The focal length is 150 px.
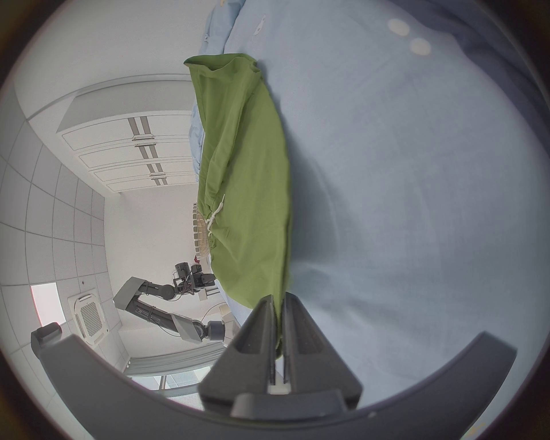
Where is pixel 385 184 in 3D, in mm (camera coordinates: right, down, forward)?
(50, -16, 56)

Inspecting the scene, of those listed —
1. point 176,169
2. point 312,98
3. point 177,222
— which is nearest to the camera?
point 312,98

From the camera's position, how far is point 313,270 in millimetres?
105

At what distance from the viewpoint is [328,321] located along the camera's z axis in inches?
3.72

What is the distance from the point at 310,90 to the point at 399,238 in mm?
107

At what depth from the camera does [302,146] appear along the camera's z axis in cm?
9.7

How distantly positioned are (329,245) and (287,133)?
90mm

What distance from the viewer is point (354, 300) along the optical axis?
0.075 m

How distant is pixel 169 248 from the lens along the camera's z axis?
9.270 ft

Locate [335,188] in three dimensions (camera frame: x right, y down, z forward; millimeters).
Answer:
(35, -18, 81)

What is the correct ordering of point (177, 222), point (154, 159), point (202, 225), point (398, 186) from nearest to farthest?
point (398, 186)
point (202, 225)
point (154, 159)
point (177, 222)

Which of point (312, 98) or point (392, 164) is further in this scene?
point (312, 98)

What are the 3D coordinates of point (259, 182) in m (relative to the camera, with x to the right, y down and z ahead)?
(-0.014, -0.036, 0.140)

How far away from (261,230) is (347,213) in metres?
0.092

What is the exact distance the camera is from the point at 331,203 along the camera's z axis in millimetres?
85

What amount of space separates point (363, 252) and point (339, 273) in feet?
0.075

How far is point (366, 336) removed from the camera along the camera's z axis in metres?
0.067

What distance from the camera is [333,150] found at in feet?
0.255

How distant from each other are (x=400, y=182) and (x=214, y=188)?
29.7cm

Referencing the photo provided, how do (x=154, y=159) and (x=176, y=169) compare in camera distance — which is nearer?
(x=154, y=159)

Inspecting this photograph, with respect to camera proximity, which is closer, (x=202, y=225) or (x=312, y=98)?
(x=312, y=98)

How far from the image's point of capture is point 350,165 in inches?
2.77

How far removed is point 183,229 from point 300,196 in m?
3.510
